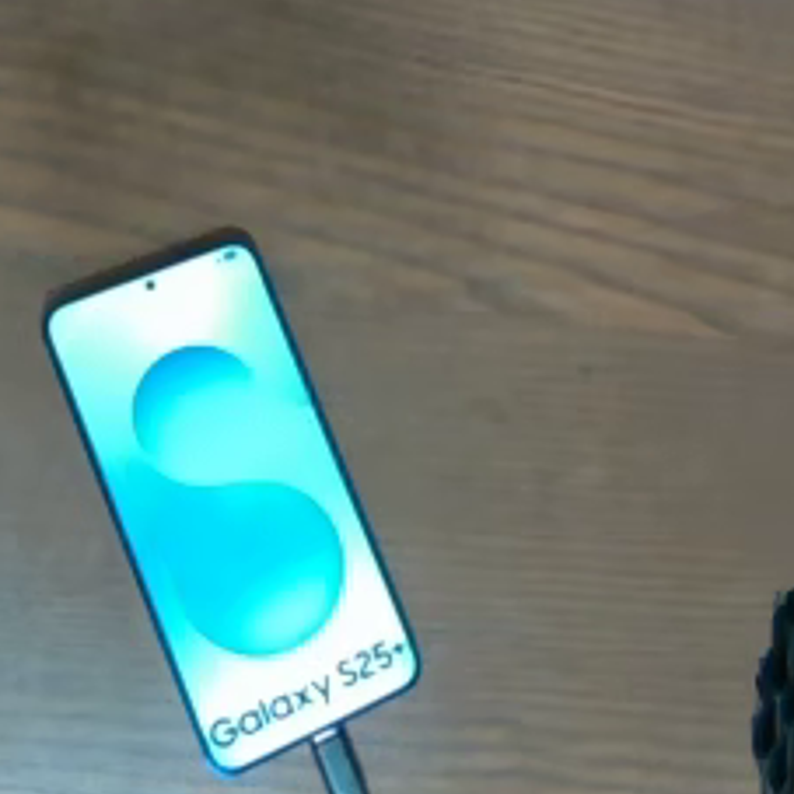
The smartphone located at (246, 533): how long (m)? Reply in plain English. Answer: My estimate is 0.163 m.
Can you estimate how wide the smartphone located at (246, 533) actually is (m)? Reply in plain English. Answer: It's about 0.074 m across.
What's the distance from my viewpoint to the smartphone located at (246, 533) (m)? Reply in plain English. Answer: About 0.365 m.
